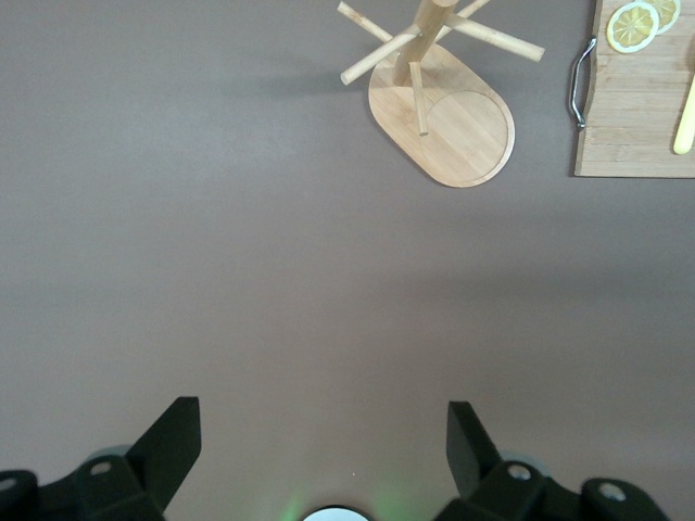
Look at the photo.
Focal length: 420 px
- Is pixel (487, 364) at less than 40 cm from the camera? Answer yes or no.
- no
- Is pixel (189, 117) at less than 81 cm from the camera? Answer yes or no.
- yes
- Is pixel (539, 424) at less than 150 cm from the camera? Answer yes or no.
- yes
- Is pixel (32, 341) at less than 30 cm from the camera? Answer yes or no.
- no
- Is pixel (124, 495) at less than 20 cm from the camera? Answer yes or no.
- yes
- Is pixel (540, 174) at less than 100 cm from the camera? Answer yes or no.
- yes
